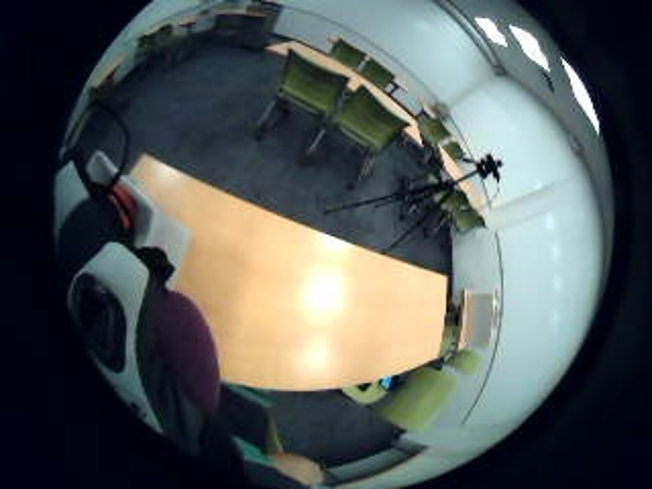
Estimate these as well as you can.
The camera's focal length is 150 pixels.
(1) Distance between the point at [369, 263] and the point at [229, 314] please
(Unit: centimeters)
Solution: 41.0 cm
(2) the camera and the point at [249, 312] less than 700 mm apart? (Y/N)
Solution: Y
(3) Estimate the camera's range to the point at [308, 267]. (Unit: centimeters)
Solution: 38.8 cm
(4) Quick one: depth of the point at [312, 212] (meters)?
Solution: 1.256 m
